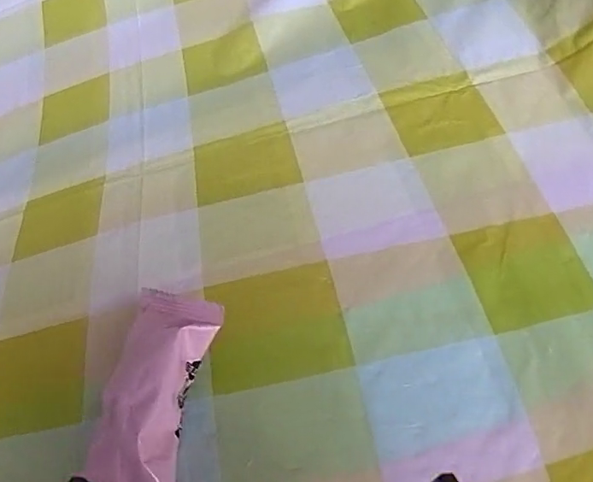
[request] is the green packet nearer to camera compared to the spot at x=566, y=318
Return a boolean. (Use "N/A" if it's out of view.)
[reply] N/A
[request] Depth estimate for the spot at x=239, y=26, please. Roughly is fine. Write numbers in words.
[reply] Thirty-seven centimetres
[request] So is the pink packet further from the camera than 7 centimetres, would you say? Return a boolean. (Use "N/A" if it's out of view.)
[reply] True
